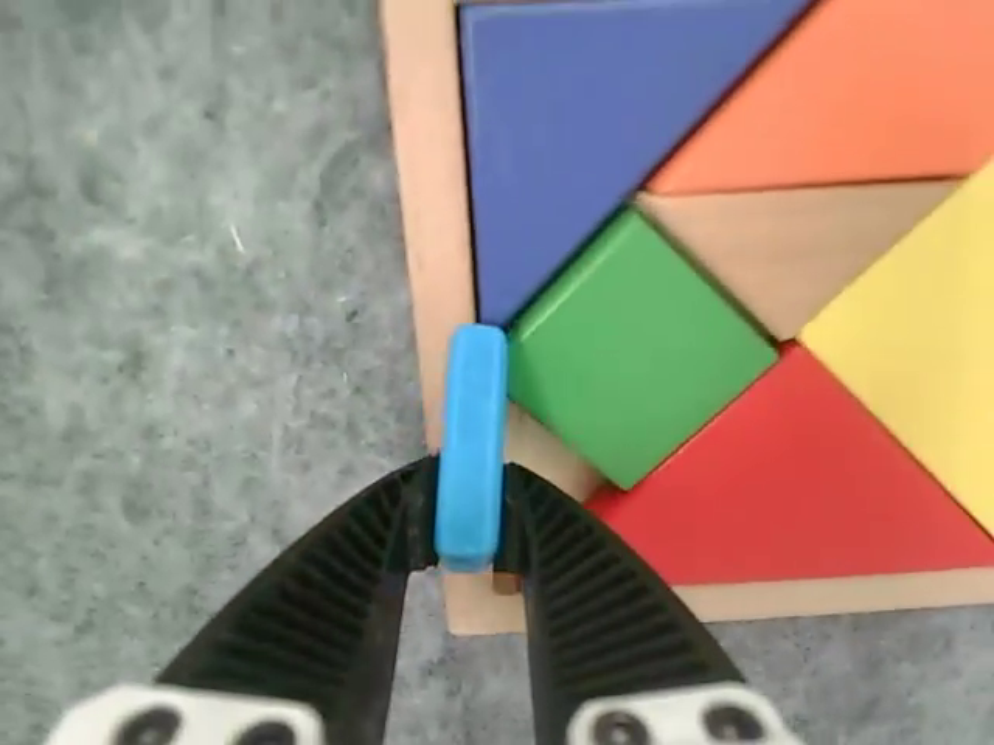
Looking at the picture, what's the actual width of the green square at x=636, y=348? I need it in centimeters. About 3.7 centimeters.
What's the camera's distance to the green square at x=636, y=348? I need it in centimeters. 11.9 centimeters from the camera.
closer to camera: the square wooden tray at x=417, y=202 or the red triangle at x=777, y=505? That's the square wooden tray.
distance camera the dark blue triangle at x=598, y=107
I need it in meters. 0.105 meters.
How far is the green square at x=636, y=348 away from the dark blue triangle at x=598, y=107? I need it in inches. 1.5 inches or so.
